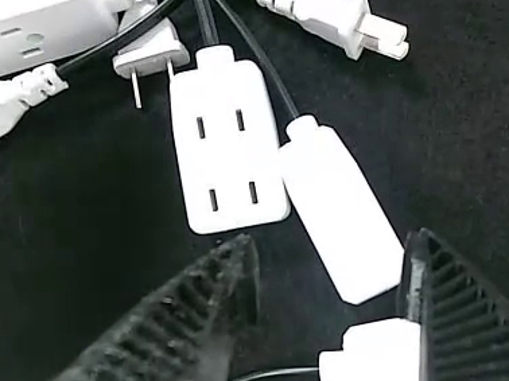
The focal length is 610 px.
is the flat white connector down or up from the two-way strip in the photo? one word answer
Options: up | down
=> down
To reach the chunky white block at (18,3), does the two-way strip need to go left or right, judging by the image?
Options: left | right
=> left
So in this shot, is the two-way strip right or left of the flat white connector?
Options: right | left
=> left
